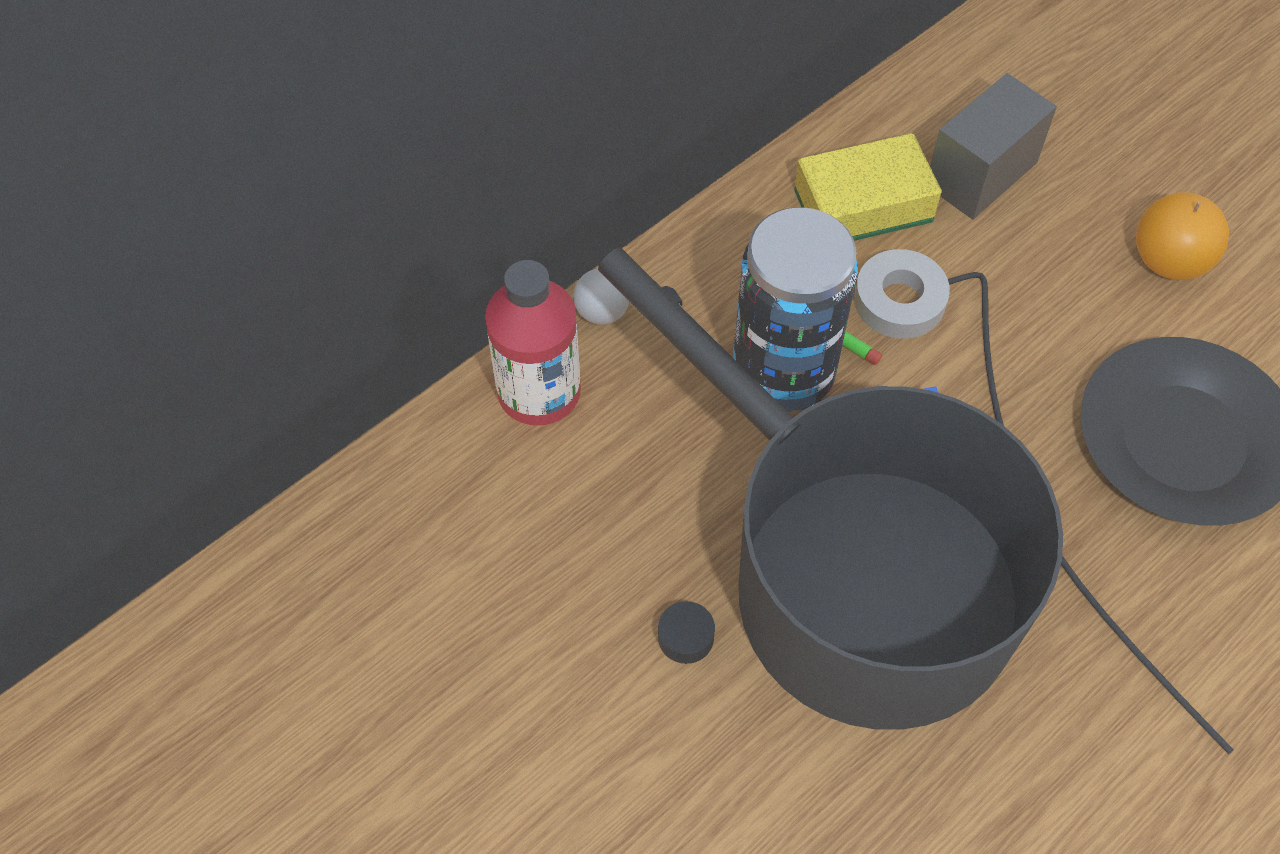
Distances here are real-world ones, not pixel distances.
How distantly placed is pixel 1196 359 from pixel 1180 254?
0.081 meters

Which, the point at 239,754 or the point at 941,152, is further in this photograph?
the point at 941,152

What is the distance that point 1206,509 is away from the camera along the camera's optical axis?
3.511ft

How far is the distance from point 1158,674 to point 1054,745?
0.293ft

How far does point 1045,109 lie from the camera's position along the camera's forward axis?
1184 millimetres

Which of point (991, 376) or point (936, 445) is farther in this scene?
point (991, 376)

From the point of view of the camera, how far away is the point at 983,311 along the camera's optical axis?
3.825 feet

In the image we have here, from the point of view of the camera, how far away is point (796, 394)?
43.27 inches

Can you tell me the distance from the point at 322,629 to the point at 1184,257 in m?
0.691

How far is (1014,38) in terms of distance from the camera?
131.4cm

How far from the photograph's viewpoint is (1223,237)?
3.752 ft

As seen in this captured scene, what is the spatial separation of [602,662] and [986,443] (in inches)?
11.69

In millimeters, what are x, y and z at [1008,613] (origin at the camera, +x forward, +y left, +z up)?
(1040, -253, -128)

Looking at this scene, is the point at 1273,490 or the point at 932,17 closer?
the point at 1273,490

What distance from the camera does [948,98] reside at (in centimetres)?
128.0

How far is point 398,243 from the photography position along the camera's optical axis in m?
1.493

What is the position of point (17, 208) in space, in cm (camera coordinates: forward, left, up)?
(112.4, 46.2, 16.2)
